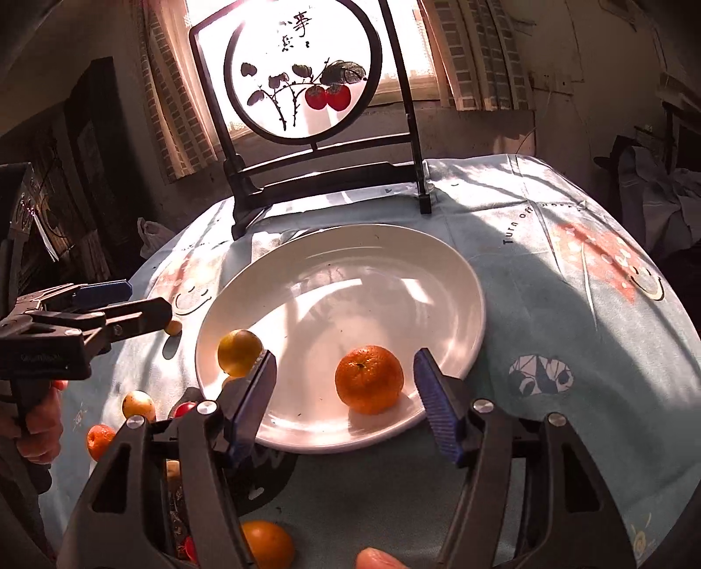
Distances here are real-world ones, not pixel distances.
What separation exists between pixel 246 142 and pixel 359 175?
0.87 m

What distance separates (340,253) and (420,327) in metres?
0.14

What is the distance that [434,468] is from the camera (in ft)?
0.43

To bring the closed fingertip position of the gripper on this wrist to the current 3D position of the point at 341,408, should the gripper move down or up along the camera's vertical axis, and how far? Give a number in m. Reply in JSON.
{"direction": "down", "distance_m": 0.050}

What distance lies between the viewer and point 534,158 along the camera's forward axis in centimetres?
44.8

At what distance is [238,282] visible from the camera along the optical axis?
0.29 m

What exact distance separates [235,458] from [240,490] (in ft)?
0.45

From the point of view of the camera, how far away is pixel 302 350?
0.23m

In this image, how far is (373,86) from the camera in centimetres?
31.7

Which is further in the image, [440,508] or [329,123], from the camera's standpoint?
[329,123]

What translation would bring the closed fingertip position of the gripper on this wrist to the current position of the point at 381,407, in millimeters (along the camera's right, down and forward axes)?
(21, 41, 29)

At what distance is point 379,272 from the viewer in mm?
288

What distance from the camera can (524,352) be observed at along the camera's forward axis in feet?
0.53

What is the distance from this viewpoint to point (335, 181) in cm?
45.8

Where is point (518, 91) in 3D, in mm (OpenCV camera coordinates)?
(554, -629, 566)

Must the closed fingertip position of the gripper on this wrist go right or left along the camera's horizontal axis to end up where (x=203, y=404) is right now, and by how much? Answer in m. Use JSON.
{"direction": "left", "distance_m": 0.048}

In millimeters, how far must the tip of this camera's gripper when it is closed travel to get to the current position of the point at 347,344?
95

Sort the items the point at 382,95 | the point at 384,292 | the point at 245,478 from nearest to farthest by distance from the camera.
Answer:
the point at 245,478, the point at 384,292, the point at 382,95

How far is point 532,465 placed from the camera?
0.06m

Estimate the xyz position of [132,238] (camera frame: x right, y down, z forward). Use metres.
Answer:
(-1.339, -0.295, 1.274)

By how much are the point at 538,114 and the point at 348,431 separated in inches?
46.36

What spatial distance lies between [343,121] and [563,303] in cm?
38.9

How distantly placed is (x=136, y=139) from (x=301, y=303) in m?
1.67

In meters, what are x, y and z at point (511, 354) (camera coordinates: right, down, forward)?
(0.119, 0.050, 0.165)

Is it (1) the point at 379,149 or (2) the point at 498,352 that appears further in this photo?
(1) the point at 379,149

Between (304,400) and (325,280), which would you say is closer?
(304,400)

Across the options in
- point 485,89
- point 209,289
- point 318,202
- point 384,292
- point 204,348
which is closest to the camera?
point 204,348
